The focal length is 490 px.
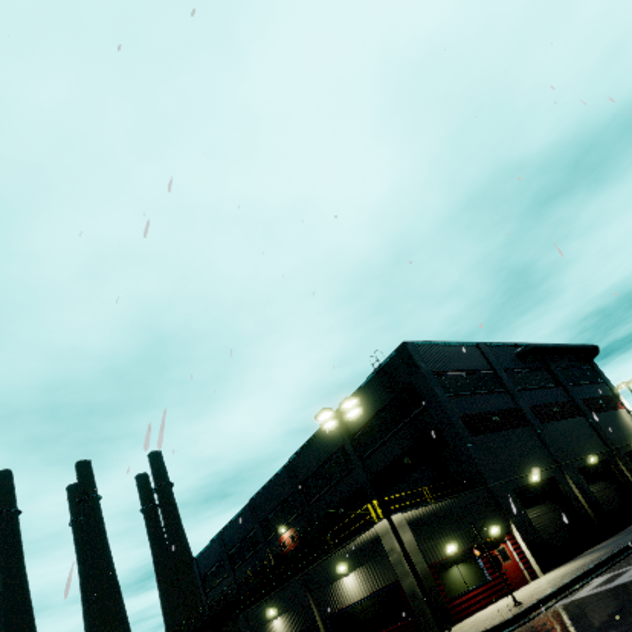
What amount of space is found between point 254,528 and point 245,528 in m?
1.79

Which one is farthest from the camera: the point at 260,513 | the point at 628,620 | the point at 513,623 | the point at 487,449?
the point at 260,513

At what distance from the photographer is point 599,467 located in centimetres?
3384

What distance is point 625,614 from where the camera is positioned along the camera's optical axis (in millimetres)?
9026

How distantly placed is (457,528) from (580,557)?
675cm

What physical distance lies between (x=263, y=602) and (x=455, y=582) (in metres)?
13.6

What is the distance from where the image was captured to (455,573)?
2072 centimetres

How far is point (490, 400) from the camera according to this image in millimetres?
31861

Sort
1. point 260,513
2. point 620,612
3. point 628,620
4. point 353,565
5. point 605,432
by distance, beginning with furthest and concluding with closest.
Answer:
point 260,513, point 605,432, point 353,565, point 620,612, point 628,620

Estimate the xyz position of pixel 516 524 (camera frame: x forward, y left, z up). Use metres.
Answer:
(24.49, -10.54, -11.14)

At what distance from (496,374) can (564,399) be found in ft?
24.4

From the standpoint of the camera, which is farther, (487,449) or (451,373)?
(451,373)

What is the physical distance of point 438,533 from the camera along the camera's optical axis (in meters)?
21.7

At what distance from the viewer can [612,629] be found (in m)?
8.31

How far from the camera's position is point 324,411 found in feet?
70.9

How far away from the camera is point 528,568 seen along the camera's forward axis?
2302 centimetres

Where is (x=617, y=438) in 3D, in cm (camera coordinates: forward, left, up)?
(3756, -2371, -1003)

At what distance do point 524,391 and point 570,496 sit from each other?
8219 millimetres

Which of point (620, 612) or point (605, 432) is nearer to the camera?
point (620, 612)

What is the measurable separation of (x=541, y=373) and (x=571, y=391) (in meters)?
2.82

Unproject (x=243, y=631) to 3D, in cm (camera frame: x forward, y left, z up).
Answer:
(2947, 470, -2075)

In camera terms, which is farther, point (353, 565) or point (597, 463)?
point (597, 463)

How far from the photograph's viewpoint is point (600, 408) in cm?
3970
